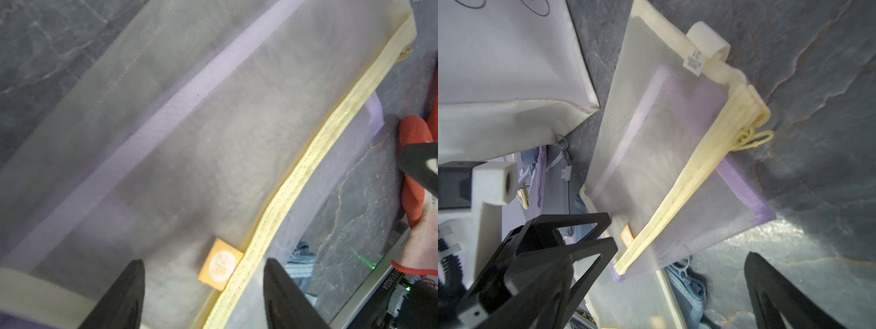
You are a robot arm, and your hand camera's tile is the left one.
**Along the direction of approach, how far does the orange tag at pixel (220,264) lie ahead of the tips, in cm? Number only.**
2.5

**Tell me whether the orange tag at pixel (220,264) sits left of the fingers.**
no

